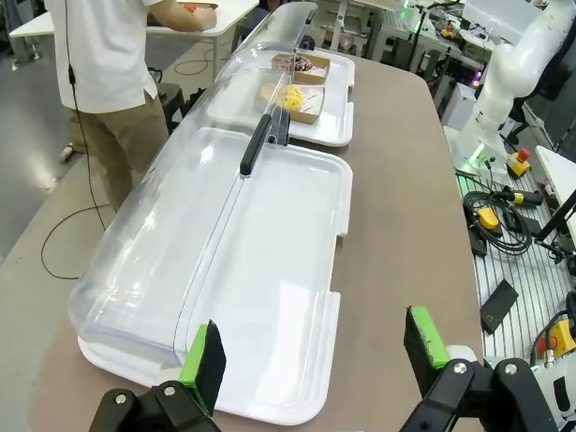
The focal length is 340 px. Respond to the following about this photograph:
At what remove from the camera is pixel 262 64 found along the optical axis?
1.676ft

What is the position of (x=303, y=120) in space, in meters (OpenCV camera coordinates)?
(0.033, -0.199, 0.689)

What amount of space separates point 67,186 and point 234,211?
1.596 metres

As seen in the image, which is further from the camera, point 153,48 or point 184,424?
point 153,48

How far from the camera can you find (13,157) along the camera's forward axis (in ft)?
5.697

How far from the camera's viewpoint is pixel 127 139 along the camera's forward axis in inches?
36.12

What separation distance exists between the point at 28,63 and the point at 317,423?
4.055 meters

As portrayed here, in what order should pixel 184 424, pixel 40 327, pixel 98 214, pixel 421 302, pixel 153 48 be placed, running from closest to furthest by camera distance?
pixel 184 424, pixel 421 302, pixel 40 327, pixel 98 214, pixel 153 48

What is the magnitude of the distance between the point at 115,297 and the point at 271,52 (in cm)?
47.2

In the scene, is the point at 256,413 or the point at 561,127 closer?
the point at 256,413

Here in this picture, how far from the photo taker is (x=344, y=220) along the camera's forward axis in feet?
1.701

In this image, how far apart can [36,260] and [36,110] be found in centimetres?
153.2

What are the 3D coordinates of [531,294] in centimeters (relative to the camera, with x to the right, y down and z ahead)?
(61.7, 19.5, 68.8)

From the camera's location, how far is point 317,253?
1.631 feet

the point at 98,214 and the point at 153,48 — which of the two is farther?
the point at 153,48

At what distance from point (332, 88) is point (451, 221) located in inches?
17.67

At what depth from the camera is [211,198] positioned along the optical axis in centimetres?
30.2

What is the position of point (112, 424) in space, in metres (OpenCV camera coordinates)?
(-0.049, 0.058, 0.073)

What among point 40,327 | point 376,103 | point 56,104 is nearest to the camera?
point 376,103

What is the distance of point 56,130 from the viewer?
1.952 m

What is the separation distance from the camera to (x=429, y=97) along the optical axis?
927 mm

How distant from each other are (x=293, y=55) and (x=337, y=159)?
20.3 cm

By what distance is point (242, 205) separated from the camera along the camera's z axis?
53.6cm
